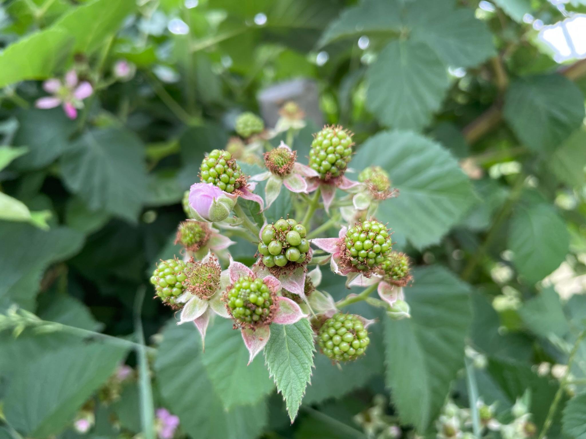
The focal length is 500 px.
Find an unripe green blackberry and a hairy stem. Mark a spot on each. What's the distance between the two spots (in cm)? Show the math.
Unripe green blackberry: pixel (331, 152), depth ~ 14.4 cm
Hairy stem: pixel (357, 297), depth ~ 15.1 cm
Difference across the image ~ 4.4 cm
Depth difference = 15.1 - 14.4 = 0.7 cm
Straight-line distance = sqrt(difference across the image**2 + depth difference**2) = sqrt(4.4**2 + 0.7**2) = 4.5 cm
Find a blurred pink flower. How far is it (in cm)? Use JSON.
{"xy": [65, 94], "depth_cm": 25.7}
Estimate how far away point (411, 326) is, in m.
0.211
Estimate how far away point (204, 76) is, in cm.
32.9
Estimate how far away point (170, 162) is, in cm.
32.9
